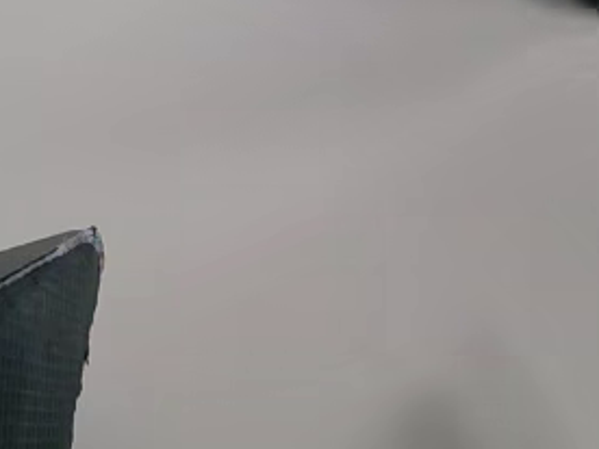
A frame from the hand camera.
Depth estimate for point column 55, row 341, please.
A. 42 millimeters B. 88 millimeters C. 373 millimeters D. 181 millimeters
B
Find the distance between point column 16, row 404 and the camera.
A. 123 millimeters B. 77 millimeters
B
How far away does point column 485, row 421 sit from the point where this was shot?
A. 133 millimeters B. 236 millimeters
A
please estimate depth for point column 582, row 24
A. 214 millimeters B. 363 millimeters
A
What's the extra depth of point column 445, row 447 beyond point column 55, row 296?
A. 42 millimeters B. 70 millimeters C. 25 millimeters
A
How far is point column 16, row 404 away from point column 582, row 24?
A. 181 millimeters B. 349 millimeters C. 676 millimeters
A
What is the true 3D distance from point column 485, row 421 to point column 55, row 296?
A. 40 millimeters B. 22 millimeters C. 73 millimeters D. 134 millimeters
C
What distance is there between point column 55, row 341 and point column 445, row 447?
A. 98 millimeters B. 67 millimeters
B
